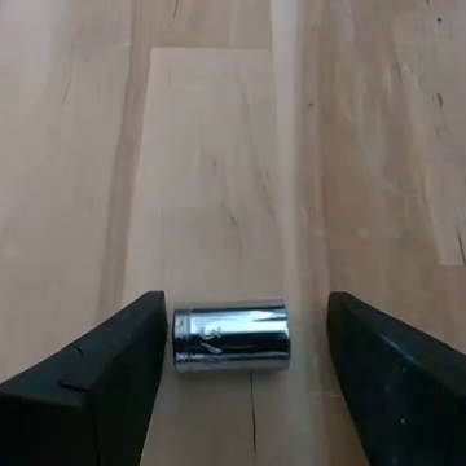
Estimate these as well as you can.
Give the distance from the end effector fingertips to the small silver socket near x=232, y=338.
Around 16 millimeters to the small silver socket near x=232, y=338.
